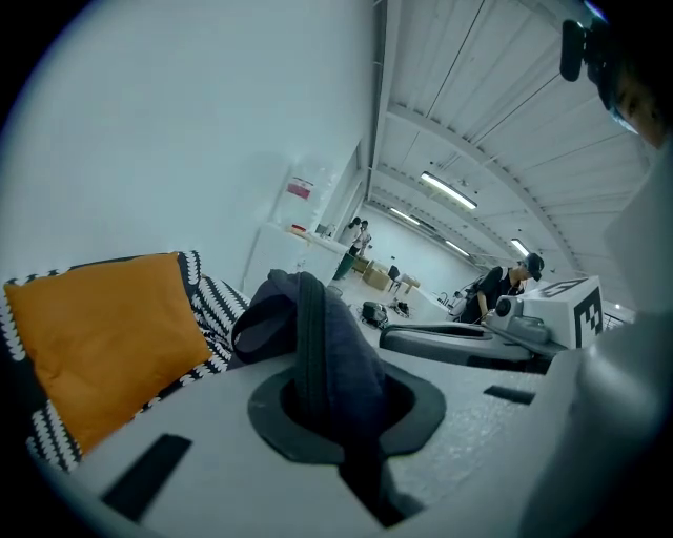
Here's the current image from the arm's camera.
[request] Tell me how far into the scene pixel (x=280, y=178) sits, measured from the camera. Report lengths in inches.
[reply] ~35.4 inches.
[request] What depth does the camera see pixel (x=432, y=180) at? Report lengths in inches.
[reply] ~91.1 inches.
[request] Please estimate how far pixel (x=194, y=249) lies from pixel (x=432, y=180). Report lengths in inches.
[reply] ~127.9 inches.
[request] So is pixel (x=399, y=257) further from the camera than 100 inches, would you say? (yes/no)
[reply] Yes.
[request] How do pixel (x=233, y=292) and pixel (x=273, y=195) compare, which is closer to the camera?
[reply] Pixel (x=233, y=292).
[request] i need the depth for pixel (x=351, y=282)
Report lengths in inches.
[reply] ~158.5 inches.
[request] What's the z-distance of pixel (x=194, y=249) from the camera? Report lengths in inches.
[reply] ~21.9 inches.
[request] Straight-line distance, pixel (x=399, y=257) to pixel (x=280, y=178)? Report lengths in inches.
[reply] ~190.8 inches.
